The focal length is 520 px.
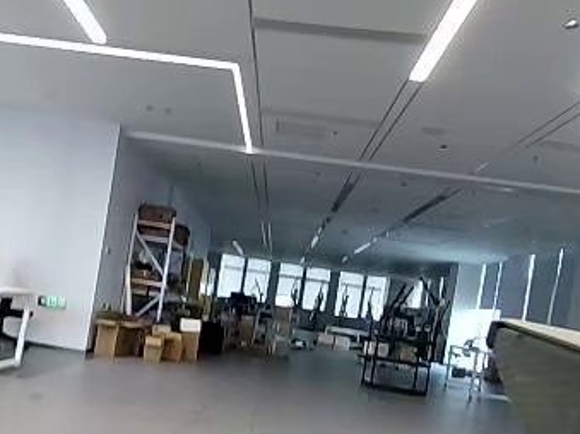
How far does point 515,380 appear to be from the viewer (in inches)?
3.35

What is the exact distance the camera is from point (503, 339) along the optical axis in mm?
88

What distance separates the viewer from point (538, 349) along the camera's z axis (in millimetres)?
79

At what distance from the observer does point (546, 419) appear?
0.08 metres

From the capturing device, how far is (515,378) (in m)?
0.09
